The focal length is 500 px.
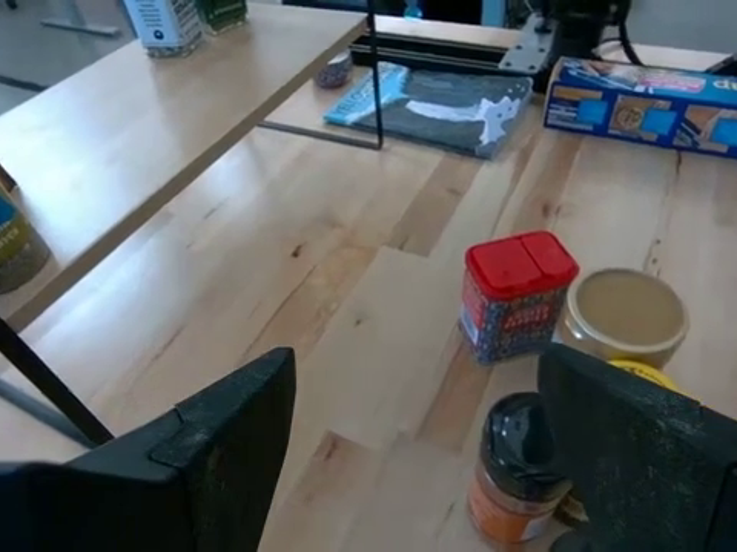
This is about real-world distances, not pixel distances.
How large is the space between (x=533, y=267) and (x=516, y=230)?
148mm

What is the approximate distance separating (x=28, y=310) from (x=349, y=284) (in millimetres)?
243

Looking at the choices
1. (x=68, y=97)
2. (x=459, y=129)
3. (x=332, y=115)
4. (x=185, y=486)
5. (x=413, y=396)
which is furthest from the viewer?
(x=332, y=115)

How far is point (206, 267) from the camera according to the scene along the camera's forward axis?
46.1cm

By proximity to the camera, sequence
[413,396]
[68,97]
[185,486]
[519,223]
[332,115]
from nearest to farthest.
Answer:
[185,486] → [413,396] → [68,97] → [519,223] → [332,115]

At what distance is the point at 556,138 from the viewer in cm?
56.0

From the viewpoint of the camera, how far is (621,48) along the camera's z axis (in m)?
0.612

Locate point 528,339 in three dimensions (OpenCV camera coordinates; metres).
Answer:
(0.115, 0.046, 0.356)

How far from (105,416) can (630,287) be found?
1.183 feet

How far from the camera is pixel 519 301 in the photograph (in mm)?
321

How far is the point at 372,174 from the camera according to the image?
0.540 meters

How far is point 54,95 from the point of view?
397 millimetres

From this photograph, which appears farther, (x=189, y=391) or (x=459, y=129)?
(x=459, y=129)

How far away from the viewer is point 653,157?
1.721ft

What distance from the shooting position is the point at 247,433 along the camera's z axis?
0.079 meters

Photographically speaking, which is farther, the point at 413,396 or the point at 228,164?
the point at 228,164

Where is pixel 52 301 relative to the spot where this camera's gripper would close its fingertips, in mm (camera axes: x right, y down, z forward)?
(-173, -7, 145)

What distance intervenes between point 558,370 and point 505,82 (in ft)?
1.981

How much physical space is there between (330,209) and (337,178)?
51mm

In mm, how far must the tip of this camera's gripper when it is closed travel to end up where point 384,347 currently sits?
278

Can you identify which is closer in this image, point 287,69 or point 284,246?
point 287,69

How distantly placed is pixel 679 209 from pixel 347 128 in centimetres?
36.7

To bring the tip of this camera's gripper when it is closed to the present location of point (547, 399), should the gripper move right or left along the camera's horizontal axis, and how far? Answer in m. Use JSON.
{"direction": "right", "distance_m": 0.027}

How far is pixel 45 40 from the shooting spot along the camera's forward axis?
10.175 ft

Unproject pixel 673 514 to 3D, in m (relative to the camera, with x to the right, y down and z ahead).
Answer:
(0.040, 0.031, 0.064)

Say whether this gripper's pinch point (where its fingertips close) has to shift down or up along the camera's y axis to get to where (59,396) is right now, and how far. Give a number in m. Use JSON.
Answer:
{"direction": "down", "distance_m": 0.046}

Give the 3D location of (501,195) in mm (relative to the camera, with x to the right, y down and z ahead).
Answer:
(133, -81, 499)
